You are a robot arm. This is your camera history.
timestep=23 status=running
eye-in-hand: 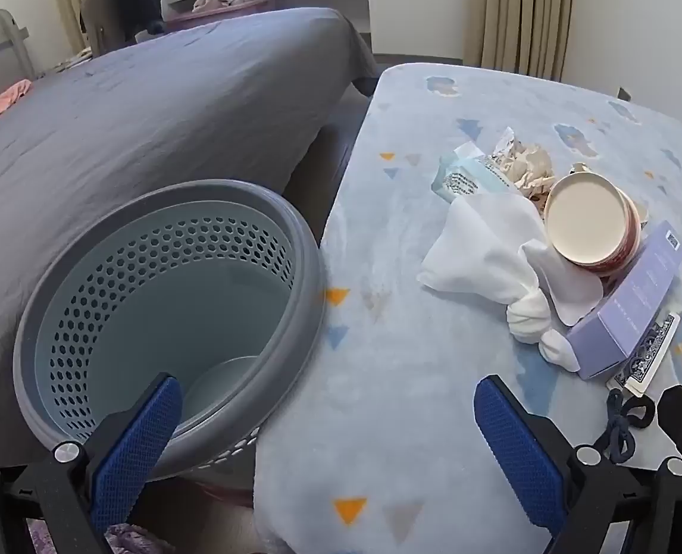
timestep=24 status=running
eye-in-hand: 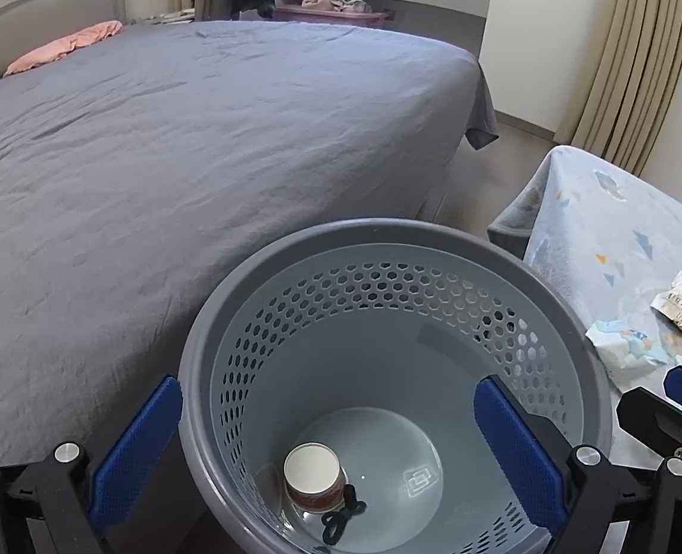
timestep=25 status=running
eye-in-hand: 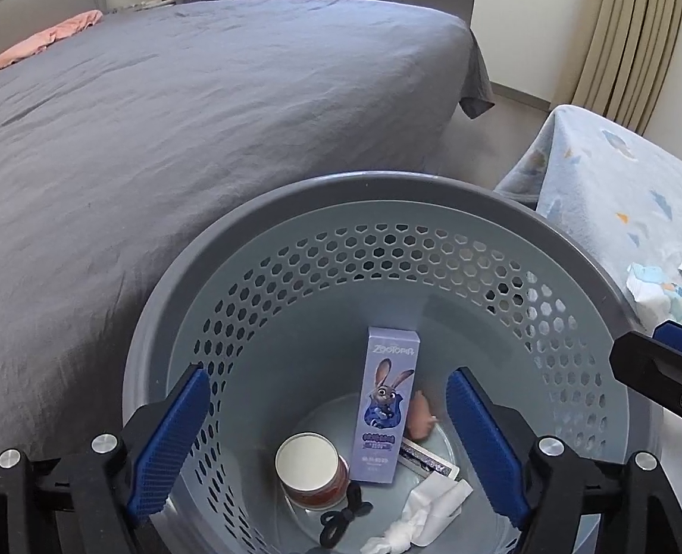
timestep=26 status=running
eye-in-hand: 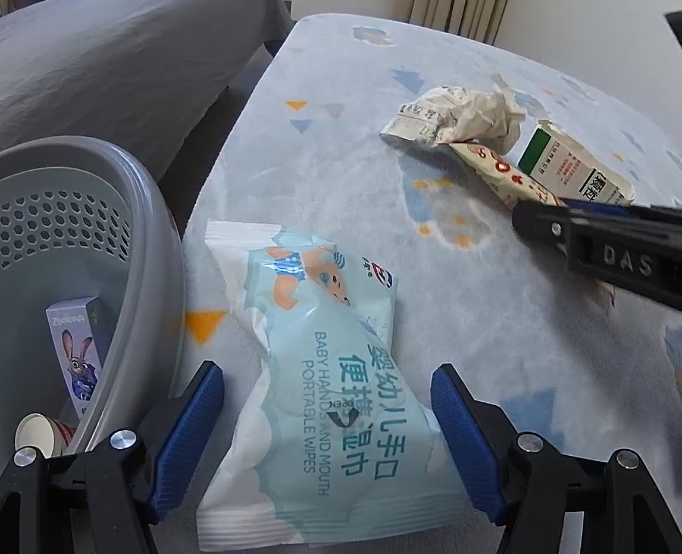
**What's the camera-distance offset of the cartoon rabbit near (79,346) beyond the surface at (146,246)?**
~0.121 m

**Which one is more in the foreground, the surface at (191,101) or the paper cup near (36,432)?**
the paper cup near (36,432)

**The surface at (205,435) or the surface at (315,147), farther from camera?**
the surface at (315,147)

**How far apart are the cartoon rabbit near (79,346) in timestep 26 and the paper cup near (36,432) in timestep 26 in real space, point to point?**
~0.097 m

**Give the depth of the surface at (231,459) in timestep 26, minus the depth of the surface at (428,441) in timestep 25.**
-0.279 m

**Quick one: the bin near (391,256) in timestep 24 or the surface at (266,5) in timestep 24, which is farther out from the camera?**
the surface at (266,5) in timestep 24

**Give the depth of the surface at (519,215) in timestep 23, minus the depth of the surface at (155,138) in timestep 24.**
-0.135 m

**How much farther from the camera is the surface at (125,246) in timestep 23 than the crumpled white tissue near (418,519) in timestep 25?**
0.044 m

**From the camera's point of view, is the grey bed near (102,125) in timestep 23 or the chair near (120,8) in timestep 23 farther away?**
the chair

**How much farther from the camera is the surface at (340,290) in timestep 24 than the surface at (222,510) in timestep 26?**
0.236 m

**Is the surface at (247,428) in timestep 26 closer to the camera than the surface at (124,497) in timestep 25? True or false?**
false

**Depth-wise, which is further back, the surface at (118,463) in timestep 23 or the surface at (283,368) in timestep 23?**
the surface at (283,368) in timestep 23

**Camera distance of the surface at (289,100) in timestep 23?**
~0.701 m

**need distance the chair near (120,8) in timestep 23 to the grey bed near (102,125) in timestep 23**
~1.636 m

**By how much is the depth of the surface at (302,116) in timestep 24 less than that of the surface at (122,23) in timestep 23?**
0.941 m

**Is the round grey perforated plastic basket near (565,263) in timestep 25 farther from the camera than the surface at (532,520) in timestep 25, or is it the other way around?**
the round grey perforated plastic basket near (565,263) in timestep 25

